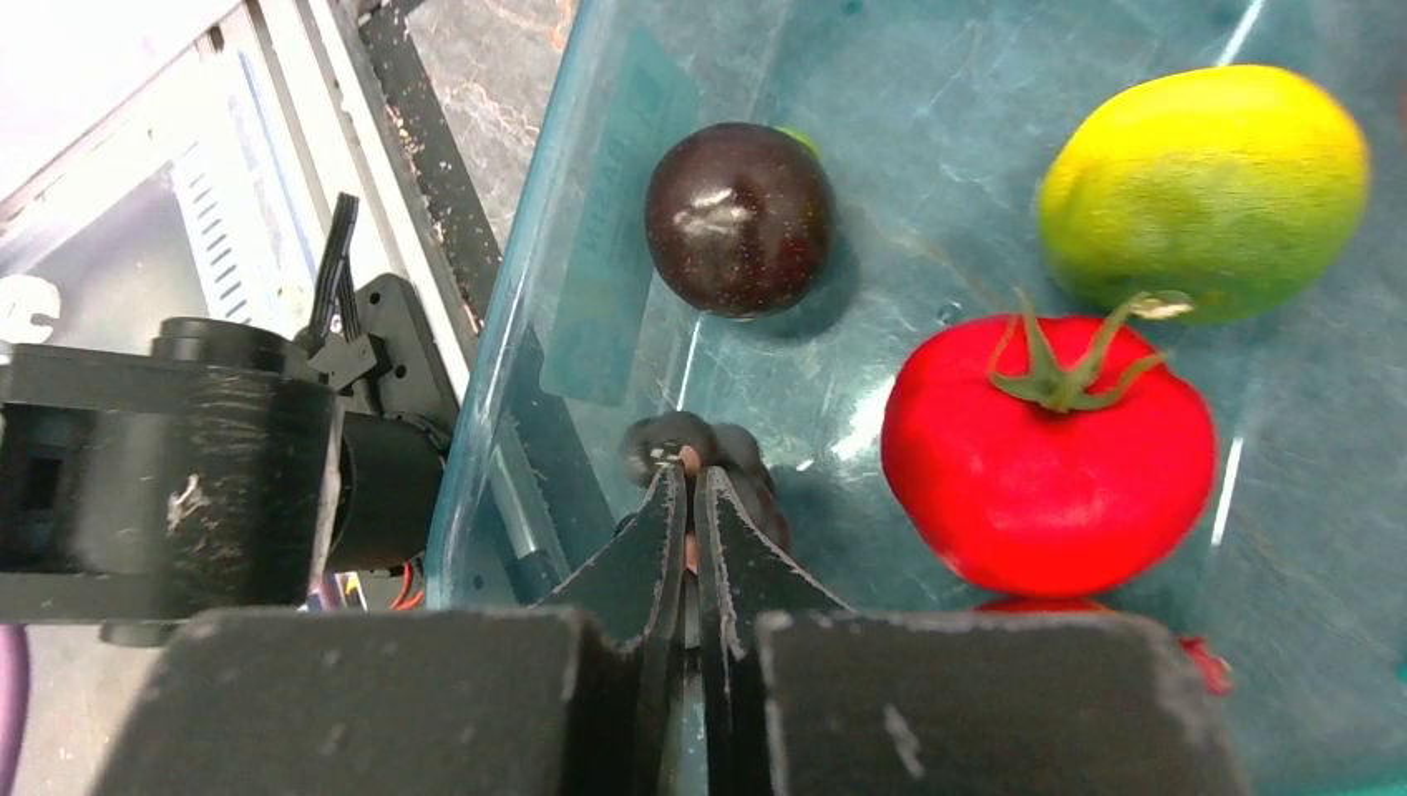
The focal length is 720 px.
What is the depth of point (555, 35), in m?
0.331
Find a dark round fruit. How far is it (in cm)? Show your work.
Position in the image: (740, 203)
Endpoints: (740, 123), (740, 317)
Span in the image = 317 - 123 = 194 px
Real span ≈ 6.1 cm
Depth = focal length · real span / span in the image = 720 · 6.1 / 194 = 22.6 cm
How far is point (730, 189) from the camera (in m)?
0.222
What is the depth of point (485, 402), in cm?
21.2
